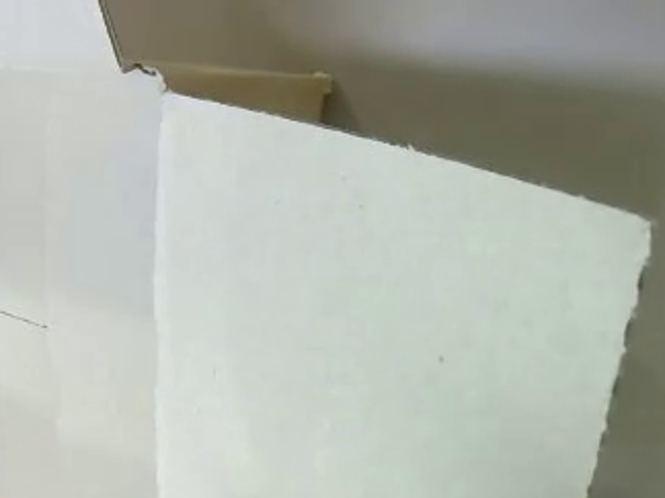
Question: How much larger is the depth of pixel (569, 44) than that of pixel (512, 361)?
Answer: Just about 11.2 cm.

Question: pixel (401, 216) vs pixel (177, 119), which is further away
Answer: Looks like pixel (177, 119).

Question: How far apart are pixel (464, 480) and pixel (512, 361) in real space, point to point?
Answer: Roughly 2.4 cm.

Question: i need the depth for pixel (191, 115)
Answer: Close to 15.0 cm.

Question: distance from camera to pixel (464, 480)?
Answer: Roughly 12.1 cm.

Question: Calculate the distance from pixel (569, 44) to pixel (401, 216).
Answer: It comes to 13.6 cm.

Question: How far does pixel (376, 476) lie from the point of view of this shot?
Answer: It's roughly 13.2 cm from the lens.

